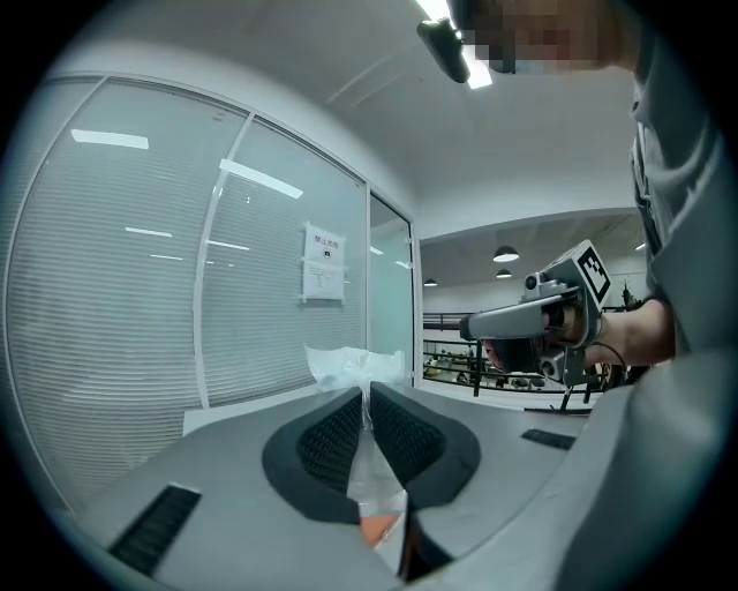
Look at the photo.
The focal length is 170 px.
Estimate the distance from the camera to the surface at x=330, y=152. In centimeters, please. Reply in plain English. Close to 111.3 cm.
What's the range from the camera to the surface at x=424, y=192 in centimeters? Reply in plain English. Somewhere near 215.9 cm.
Find out if the surface at x=226, y=188 is farther than 35 cm from the camera yes
Is the surface at x=367, y=184 nearer than 200 cm to the camera or not? yes
Can you estimate how far the surface at x=330, y=152 is from the surface at x=355, y=329 in centimeters? Reply in plain English. About 137.1 cm, straight-line.
Find out if the surface at x=287, y=163 is farther than 40 cm from the camera yes
